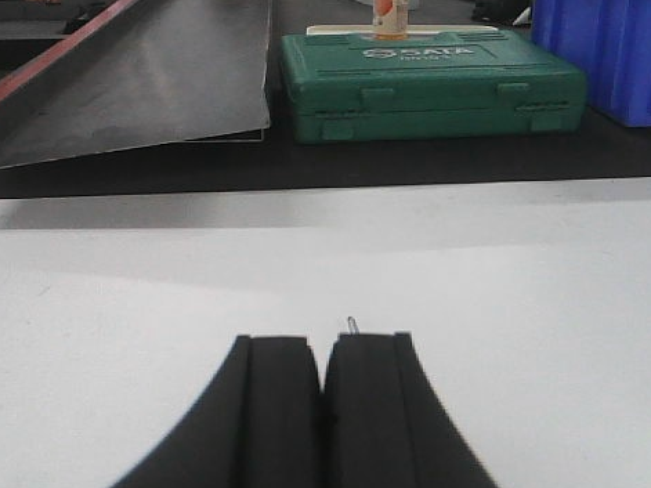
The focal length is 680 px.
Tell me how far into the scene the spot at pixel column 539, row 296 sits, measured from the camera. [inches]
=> 21.9 inches.
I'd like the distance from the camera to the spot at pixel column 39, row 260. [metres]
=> 0.610 metres.
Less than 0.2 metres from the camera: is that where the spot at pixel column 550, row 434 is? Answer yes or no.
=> No.
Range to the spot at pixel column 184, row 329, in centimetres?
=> 51.5 centimetres.
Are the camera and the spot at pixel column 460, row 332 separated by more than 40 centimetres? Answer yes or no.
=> Yes.
